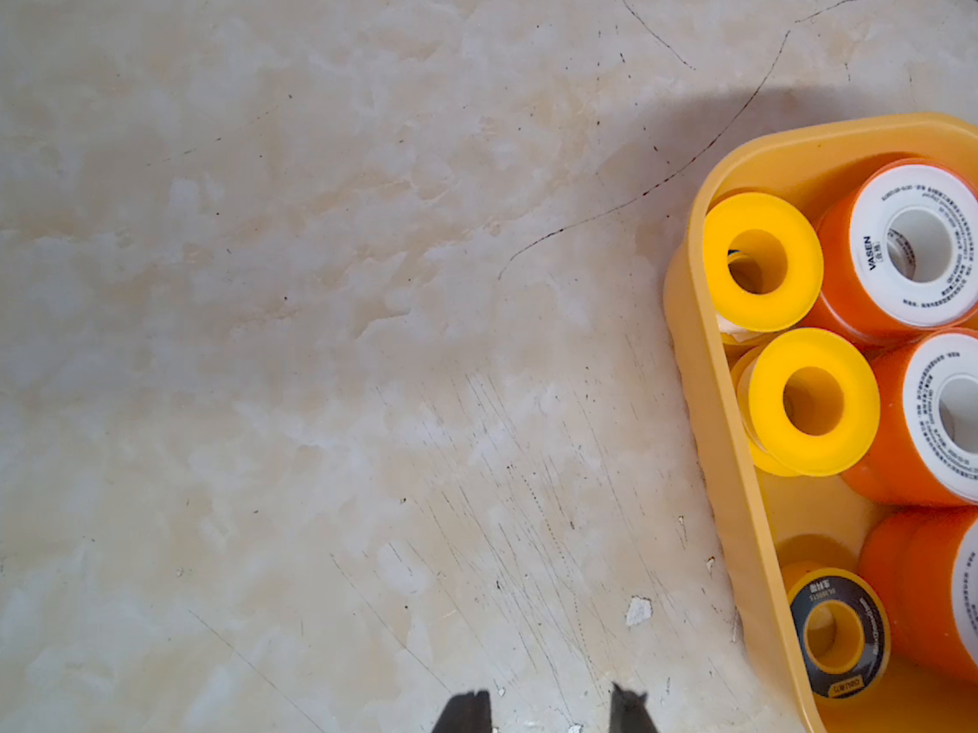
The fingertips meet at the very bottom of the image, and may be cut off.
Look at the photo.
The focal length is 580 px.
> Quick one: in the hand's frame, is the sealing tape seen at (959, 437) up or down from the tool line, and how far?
Down by 1.5 in
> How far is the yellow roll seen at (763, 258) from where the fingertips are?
Roughly 8.6 in
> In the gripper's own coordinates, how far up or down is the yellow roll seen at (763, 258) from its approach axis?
Up by 1.0 in
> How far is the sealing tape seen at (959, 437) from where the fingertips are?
Roughly 9.6 in
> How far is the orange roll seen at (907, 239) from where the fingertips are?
Roughly 10.2 in
